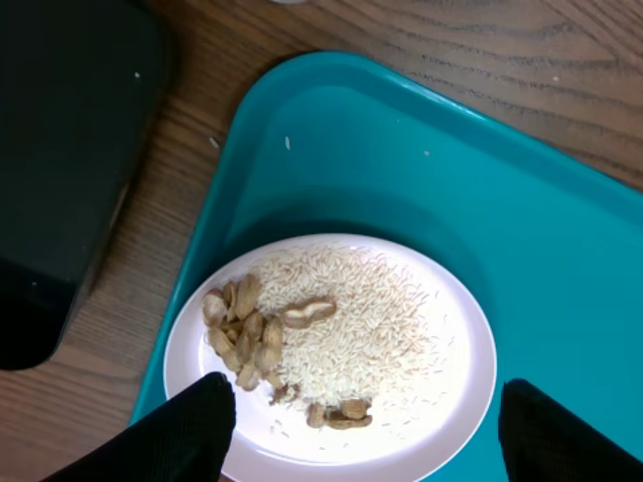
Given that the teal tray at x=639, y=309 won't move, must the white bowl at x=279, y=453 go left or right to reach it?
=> right
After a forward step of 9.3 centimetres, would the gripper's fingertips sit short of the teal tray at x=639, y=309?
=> yes
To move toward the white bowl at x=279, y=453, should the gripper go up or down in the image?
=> down
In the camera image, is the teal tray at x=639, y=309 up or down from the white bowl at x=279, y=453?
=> up
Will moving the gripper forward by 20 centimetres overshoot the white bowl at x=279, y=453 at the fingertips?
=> yes
